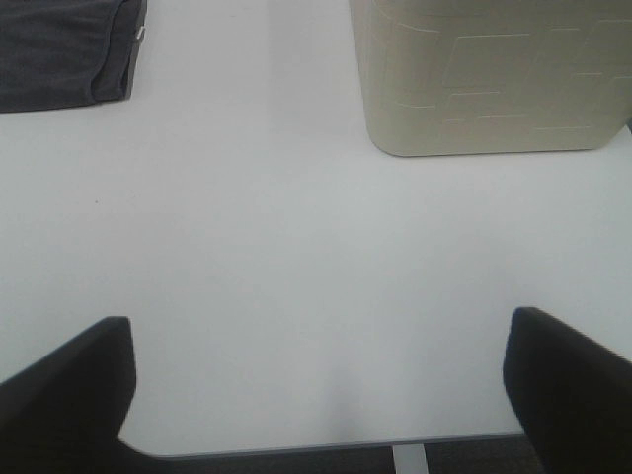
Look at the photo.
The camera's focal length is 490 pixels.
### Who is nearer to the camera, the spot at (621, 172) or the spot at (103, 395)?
the spot at (103, 395)

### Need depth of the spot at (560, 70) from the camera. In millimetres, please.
338 millimetres

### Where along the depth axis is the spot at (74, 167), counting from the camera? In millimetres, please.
425 millimetres

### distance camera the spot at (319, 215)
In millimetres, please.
397 millimetres

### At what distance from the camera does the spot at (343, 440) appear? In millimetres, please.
304 millimetres

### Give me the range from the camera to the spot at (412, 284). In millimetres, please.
362 millimetres

